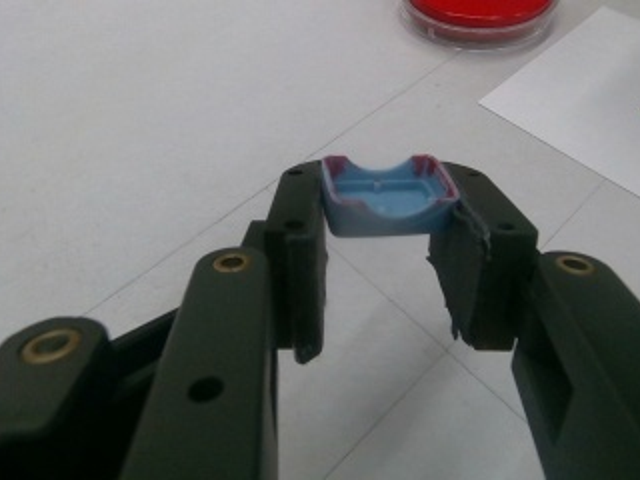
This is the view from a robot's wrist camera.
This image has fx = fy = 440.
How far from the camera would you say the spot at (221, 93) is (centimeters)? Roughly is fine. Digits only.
21
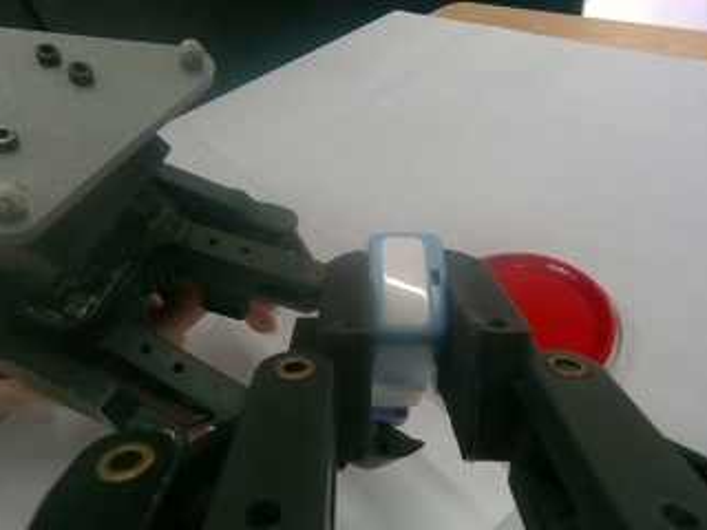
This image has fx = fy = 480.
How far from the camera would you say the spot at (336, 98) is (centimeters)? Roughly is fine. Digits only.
43
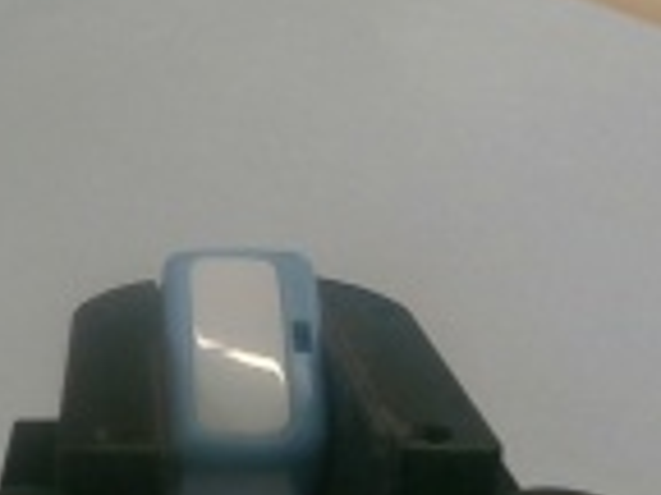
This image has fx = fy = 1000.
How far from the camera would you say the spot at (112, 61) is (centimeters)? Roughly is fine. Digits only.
37
